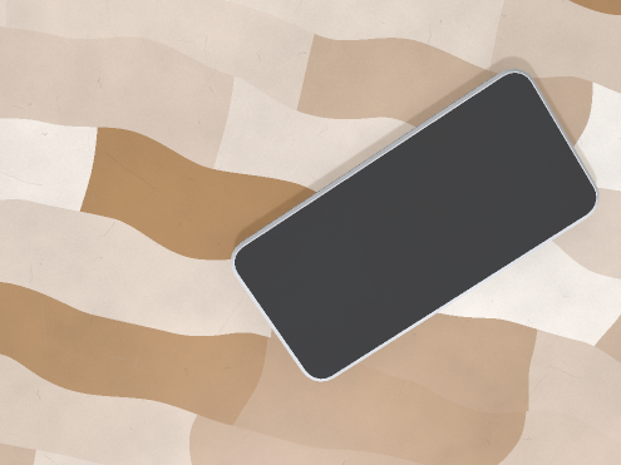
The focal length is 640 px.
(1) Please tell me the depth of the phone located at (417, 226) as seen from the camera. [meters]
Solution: Looks like 0.285 meters.
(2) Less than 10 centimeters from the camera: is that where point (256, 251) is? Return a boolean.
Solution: false
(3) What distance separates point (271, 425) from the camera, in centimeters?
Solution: 31.0 centimeters from the camera.
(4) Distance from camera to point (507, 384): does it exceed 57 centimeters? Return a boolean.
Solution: false
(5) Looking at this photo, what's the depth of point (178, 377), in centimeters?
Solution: 30.7 centimeters.
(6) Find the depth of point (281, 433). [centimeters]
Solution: Point (281, 433) sits about 31.0 centimeters away.
